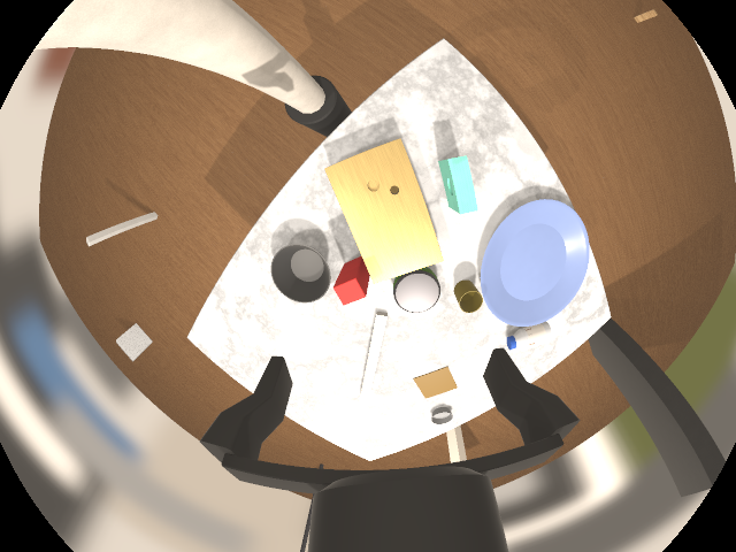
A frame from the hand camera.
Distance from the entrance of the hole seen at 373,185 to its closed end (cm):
0.6
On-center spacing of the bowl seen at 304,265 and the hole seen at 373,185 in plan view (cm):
19.7
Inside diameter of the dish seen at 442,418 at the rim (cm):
6.0
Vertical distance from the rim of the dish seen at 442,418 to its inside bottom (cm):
1.7
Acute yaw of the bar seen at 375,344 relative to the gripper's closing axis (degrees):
81
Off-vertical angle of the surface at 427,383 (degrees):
90
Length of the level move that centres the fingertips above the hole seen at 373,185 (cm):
7.5
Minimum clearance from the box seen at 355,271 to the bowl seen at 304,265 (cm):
1.6
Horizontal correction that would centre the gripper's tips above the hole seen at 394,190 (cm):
6.4
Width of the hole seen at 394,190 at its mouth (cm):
1.4
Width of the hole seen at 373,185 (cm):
1.8
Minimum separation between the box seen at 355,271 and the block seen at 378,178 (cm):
0.6
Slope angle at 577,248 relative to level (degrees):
26
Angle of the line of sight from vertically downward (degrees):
24
